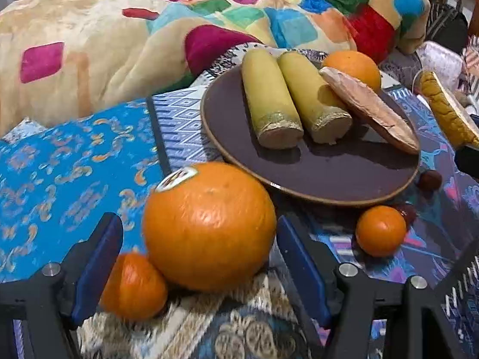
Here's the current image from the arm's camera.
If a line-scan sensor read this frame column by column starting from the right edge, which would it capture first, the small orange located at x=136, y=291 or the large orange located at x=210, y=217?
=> the large orange
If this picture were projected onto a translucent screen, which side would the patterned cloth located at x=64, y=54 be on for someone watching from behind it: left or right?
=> right
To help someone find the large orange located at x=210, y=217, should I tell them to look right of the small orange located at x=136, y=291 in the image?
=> yes
